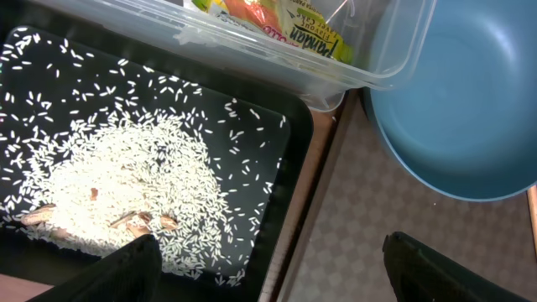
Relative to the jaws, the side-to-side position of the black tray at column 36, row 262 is 0.188 m to the left.
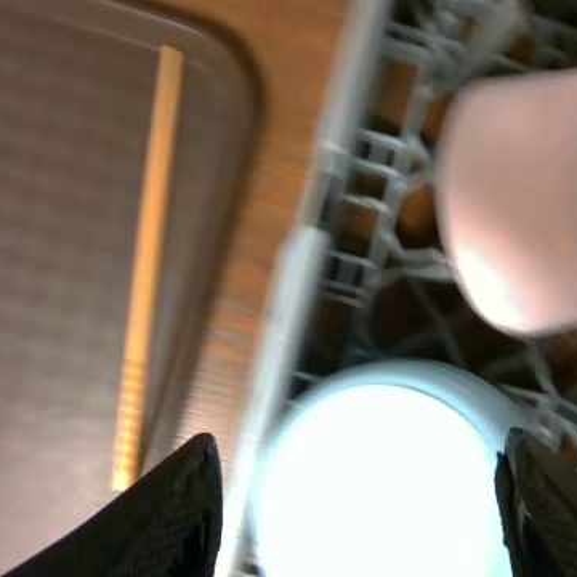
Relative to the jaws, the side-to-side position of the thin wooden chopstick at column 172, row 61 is 0.098 m to the left.
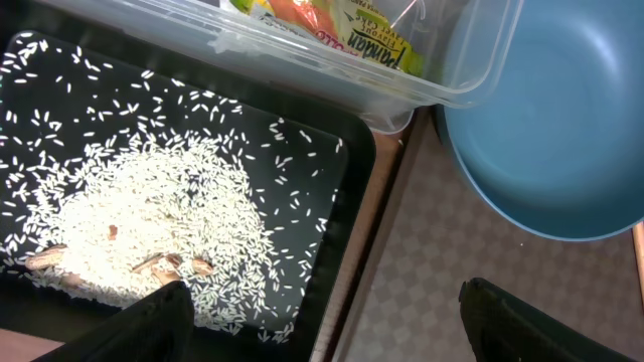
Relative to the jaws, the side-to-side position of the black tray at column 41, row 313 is 0.189 m to the left.
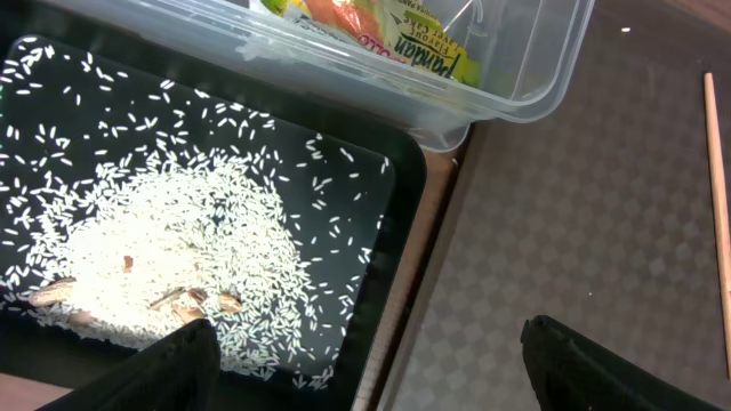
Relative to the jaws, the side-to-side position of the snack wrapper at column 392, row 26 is 0.015 m to the right.
